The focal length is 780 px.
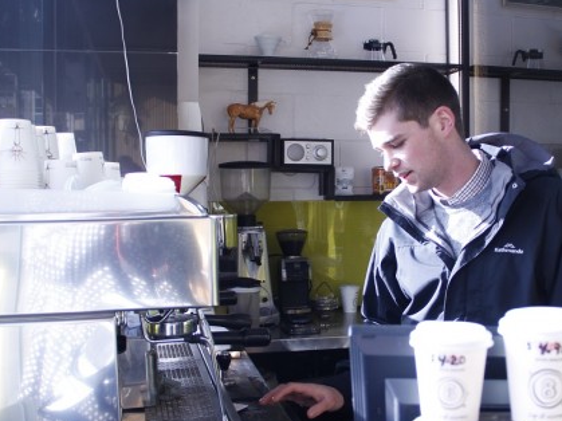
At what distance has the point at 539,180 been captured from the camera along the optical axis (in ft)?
6.08

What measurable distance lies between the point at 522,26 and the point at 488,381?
3.66 meters

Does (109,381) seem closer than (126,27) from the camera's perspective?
Yes

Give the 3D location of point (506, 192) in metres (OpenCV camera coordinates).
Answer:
(0.54, -0.04, 1.81)

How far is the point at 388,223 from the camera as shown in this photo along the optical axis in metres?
2.10

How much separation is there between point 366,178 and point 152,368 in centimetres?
282

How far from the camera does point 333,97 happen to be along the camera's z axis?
4168mm

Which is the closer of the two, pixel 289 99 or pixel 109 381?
pixel 109 381

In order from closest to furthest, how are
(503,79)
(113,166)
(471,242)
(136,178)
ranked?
(136,178) → (471,242) → (113,166) → (503,79)

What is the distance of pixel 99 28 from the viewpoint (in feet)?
10.5

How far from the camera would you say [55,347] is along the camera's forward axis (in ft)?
4.05

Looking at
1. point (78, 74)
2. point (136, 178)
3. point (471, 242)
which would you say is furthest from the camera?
point (78, 74)

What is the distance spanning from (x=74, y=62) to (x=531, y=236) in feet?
6.74

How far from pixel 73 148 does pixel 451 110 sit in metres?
0.95

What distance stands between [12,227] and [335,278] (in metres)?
3.07

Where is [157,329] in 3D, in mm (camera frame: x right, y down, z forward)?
(-225, 218, 1444)

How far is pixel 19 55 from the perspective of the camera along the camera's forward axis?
3.09 meters

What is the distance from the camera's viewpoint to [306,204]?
13.6 ft

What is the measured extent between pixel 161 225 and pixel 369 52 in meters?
3.12

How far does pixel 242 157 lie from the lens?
405 cm

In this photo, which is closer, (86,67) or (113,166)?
(113,166)

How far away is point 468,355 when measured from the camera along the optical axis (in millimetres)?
747

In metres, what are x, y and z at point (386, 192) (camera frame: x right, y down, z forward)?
(0.55, -0.09, 4.00)
